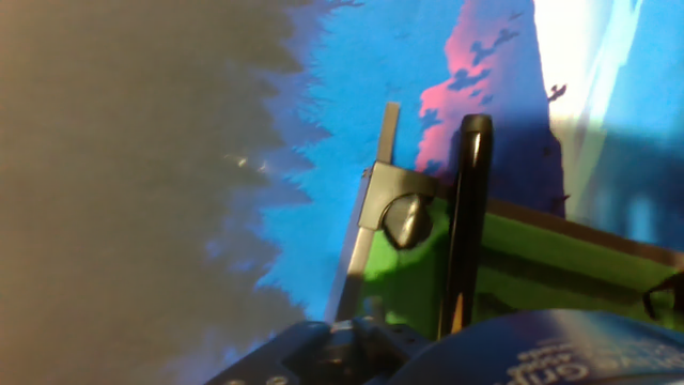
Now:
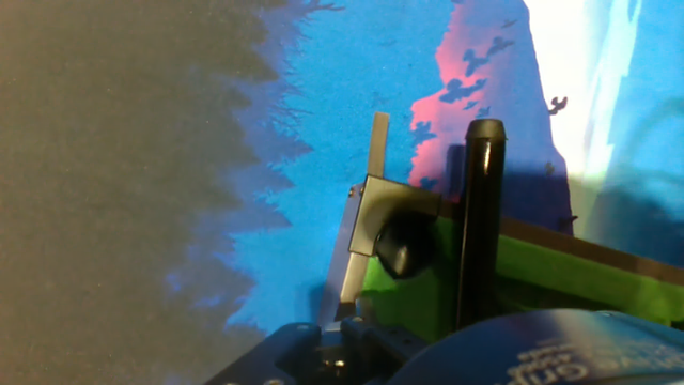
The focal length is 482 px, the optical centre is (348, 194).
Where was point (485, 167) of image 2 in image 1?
[474, 159]
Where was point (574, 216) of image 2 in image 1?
[566, 195]
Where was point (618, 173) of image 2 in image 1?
[611, 157]
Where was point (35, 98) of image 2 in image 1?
[94, 90]
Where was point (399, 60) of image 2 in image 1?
[410, 53]
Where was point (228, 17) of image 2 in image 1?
[257, 15]
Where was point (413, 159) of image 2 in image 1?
[420, 143]
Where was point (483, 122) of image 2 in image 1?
[475, 117]
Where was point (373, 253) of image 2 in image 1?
[378, 228]
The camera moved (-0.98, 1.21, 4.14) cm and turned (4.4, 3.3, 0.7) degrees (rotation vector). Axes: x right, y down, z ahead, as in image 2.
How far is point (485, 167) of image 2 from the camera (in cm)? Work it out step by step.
In image 1: (474, 159)
Lens distortion: small
Corrected for the turn = (474, 159) rotated by (-4.4, -3.3, -0.7) degrees = (444, 195)
Shift in x = 444 - 485 = -41 px
Pixels from centre = 444 - 348 = 96 px
Depth = (focal length × move right - pixels from centre × move ahead) / shift = (482 × (-0.98) - 96 × 4.14) / (-41) = (-472.36 - 397.44) / (-41) = -869.8 / (-41) = 21.2 cm
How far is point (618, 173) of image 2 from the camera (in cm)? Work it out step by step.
In image 1: (611, 157)
Lens distortion: small
Corrected for the turn = (611, 157) rotated by (-4.4, -3.3, -0.7) degrees = (575, 192)
Shift in x = 575 - 618 = -43 px
Pixels from centre = 575 - 348 = 227 px
Depth = (focal length × move right - pixels from centre × move ahead) / shift = (482 × (-0.98) - 227 × 4.14) / (-43) = (-472.36 - 939.78) / (-43) = -1412.14 / (-43) = 32.8 cm
